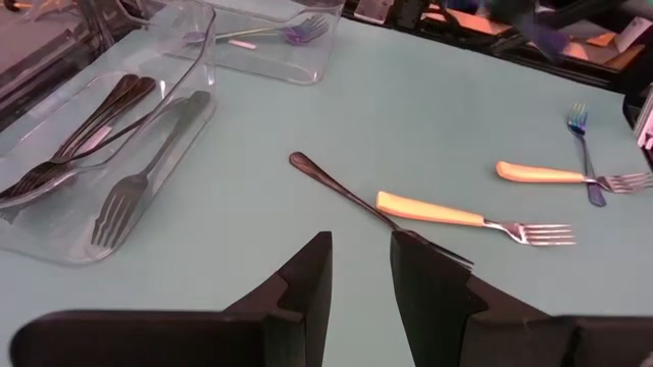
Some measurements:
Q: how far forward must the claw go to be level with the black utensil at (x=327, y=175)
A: In the gripper's forward direction, the gap from the tips to the black utensil at (x=327, y=175) measures 0.23 m.
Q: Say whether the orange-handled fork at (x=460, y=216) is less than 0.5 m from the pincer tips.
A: Yes.
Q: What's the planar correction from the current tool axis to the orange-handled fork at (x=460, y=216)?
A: The in-plane displacement from the gripper axis to the orange-handled fork at (x=460, y=216) amounts to 0.12 m to the right and 0.08 m down.
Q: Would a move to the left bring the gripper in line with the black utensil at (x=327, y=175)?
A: Yes.
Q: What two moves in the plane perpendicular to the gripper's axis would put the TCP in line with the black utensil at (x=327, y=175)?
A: The sideways and vertical offset from the gripper's axis to the black utensil at (x=327, y=175) is 0.01 m to the left and 0.05 m down.
